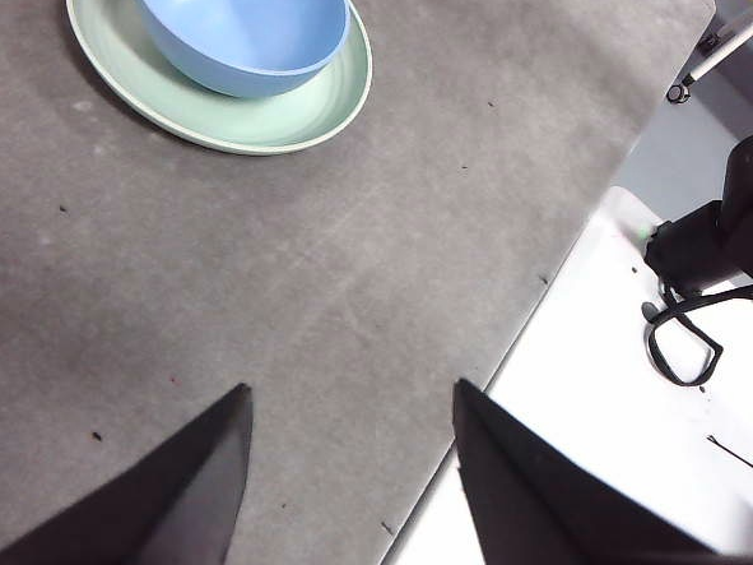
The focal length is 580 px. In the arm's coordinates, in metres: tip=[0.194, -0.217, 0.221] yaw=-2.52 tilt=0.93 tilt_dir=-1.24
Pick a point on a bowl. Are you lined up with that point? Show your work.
Bowl: pixel (245, 17)
Where the gripper would land if it went straight down: (216, 509)
Offset right in the image ≈ -0.019 m (measured parallel to the ground, though from here the point appears right of the landing spot)
Offset up in the image ≈ 0.324 m
Image right, in the arm's axes = (cos(yaw), sin(yaw)) = (cos(-2.52), sin(-2.52)) = (-0.813, -0.582)
Image up, in the arm's axes = (-sin(yaw), cos(yaw)) = (0.582, -0.813)
Move = offset right × image right + offset up × image up = -0.019 × (-0.813, -0.582) + 0.324 × (0.582, -0.813) = (0.204, -0.252) m
Goal = tip + move = (0.194, -0.217) + (0.204, -0.252) = (0.398, -0.469) m
Distance to move = √(0.204² + (-0.252)²) = 0.324 m
Lined up (within 0.02 m)? 0.324 ≥ 0.02, so no
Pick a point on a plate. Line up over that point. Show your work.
Plate: pixel (314, 112)
Where the gripper would land if it went straight down: (216, 509)
Offset right in the image ≈ 0.037 m
Offset up in the image ≈ 0.258 m
Image right, in the arm's axes = (cos(yaw), sin(yaw)) = (cos(-2.52), sin(-2.52)) = (-0.813, -0.582)
Image up, in the arm's axes = (-sin(yaw), cos(yaw)) = (0.582, -0.813)
Move = offset right × image right + offset up × image up = 0.037 × (-0.813, -0.582) + 0.258 × (0.582, -0.813) = (0.120, -0.231) m
Goal = tip + move = (0.194, -0.217) + (0.120, -0.231) = (0.314, -0.448) m
Distance to move = √(0.120² + (-0.231)²) = 0.260 m
Lined up already (within 0.02 m)? 0.260 ≥ 0.02, so no
